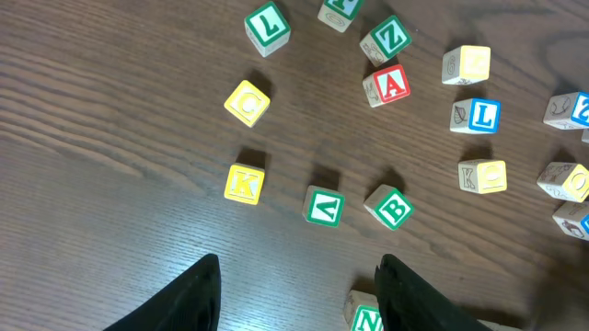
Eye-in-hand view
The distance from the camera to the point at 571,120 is 0.297 m.
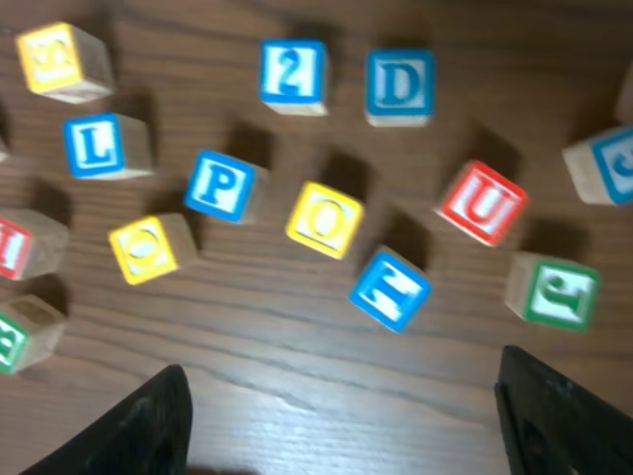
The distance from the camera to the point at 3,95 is 0.263 m.
